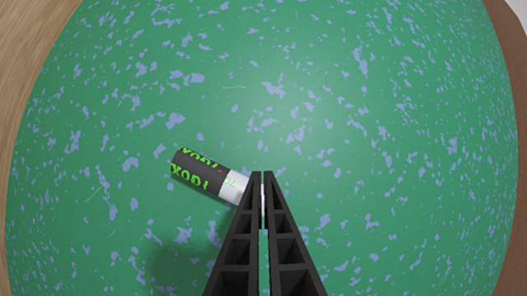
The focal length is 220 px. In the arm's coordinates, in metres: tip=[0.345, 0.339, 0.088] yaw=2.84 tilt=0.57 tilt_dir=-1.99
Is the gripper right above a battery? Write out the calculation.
Battery: at (210, 176)
Going straight down, the gripper lands at: (257, 181)
Error right in the picture ~ -0.027 m
Error up in the picture ~ 0.003 m
Picture right, in the arm's axes = (cos(yaw), sin(yaw)) = (cos(2.84), sin(2.84)) = (-0.955, 0.297)
Picture up, in the arm's axes = (-sin(yaw), cos(yaw)) = (-0.297, -0.955)
Move = error right * picture right + error up * picture up = -0.027 * (-0.955, 0.297) + 0.003 * (-0.297, -0.955) = (0.025, -0.011) m
Goal = tip + move = (0.345, 0.339) + (0.025, -0.011) = (0.370, 0.328) m
Length of the move = sqrt(0.025**2 + (-0.011)**2) = 0.027 m
Lined up (within 0.02 m)? 0.027 >= 0.02, so no
